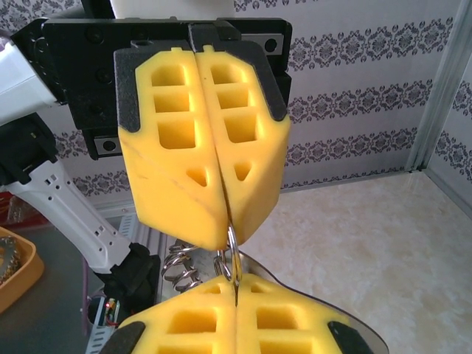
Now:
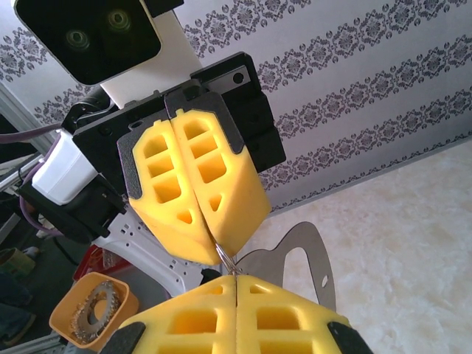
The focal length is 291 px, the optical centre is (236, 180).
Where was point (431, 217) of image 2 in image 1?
[358, 234]
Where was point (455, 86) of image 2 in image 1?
[402, 124]
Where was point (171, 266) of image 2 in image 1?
[97, 233]
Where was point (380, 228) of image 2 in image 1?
[313, 236]
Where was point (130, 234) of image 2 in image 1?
[56, 187]
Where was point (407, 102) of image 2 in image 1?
[361, 126]
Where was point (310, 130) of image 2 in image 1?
hidden
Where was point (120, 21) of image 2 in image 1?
moved
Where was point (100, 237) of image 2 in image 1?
[17, 183]
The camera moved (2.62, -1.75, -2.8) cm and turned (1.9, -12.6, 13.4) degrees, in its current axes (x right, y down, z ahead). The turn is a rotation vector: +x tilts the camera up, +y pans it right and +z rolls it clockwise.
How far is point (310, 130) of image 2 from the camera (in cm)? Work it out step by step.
Same point in image 1: hidden, so can't triangulate
Depth by eye ≈ 74.4 cm
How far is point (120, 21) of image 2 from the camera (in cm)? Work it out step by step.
Same point in image 1: it moved, so can't triangulate
Depth by eye ≈ 11.8 cm
